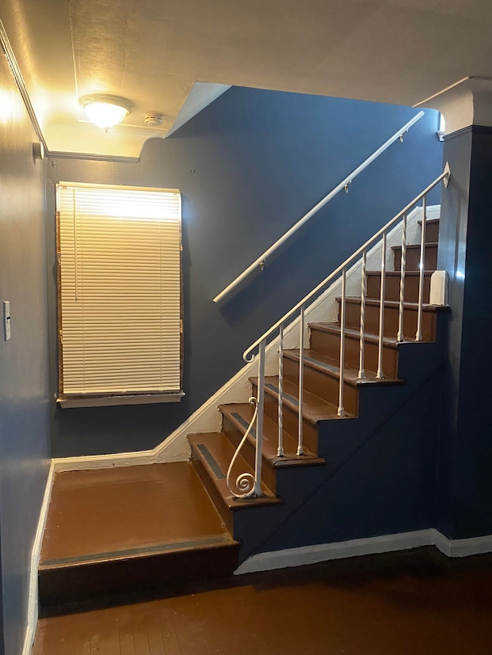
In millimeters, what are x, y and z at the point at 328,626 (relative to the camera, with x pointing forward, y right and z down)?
(2035, 343, 1246)

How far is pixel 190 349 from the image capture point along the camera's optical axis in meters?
3.34

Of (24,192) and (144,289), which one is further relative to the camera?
(144,289)

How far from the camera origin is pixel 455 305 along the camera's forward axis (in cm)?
254

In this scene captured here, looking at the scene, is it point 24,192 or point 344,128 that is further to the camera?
point 344,128

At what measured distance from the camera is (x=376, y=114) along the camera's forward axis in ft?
11.9

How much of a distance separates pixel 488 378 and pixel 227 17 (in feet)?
6.82

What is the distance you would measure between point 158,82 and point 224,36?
521 mm

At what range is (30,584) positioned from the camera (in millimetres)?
1955

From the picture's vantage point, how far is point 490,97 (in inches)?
95.1

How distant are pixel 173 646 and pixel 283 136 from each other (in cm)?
302

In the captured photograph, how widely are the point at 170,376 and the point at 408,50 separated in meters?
2.24

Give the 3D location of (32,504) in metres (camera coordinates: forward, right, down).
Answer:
(2.16, -0.94, 0.78)

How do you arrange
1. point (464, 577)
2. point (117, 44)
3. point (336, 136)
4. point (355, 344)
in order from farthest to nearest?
point (336, 136), point (355, 344), point (464, 577), point (117, 44)

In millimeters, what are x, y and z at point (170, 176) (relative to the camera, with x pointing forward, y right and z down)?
(3188, -487, -978)

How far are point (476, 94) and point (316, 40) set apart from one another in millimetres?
994

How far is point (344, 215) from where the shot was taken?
3594 mm

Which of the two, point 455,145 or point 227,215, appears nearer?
point 455,145

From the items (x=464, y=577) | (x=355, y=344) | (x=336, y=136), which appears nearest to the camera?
(x=464, y=577)

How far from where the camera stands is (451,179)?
259cm

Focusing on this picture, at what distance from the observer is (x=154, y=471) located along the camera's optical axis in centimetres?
318

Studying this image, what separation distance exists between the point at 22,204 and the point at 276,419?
1807 mm

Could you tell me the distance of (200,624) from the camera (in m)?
2.04
